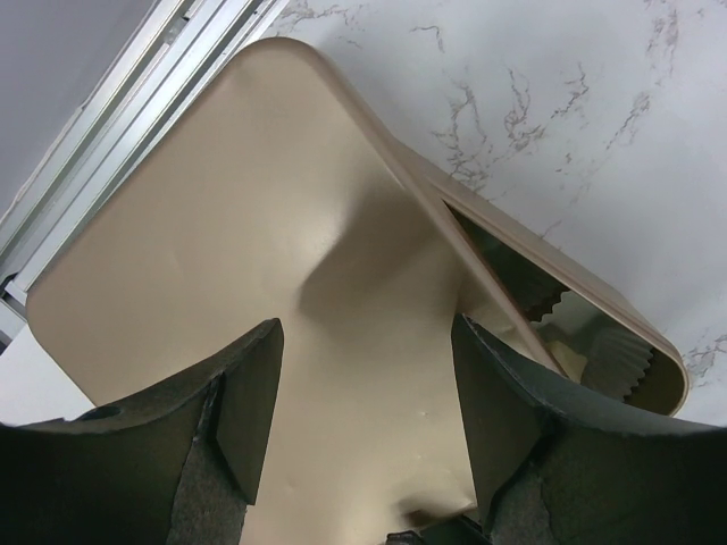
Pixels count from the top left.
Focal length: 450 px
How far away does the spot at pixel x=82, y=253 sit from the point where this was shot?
about 17.1 cm
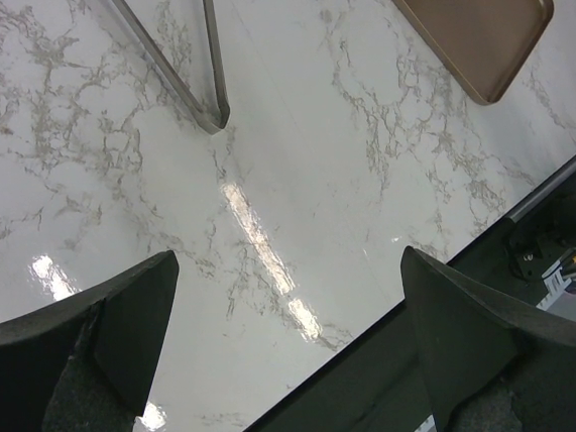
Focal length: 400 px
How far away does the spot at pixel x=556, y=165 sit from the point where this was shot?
about 49.5 cm
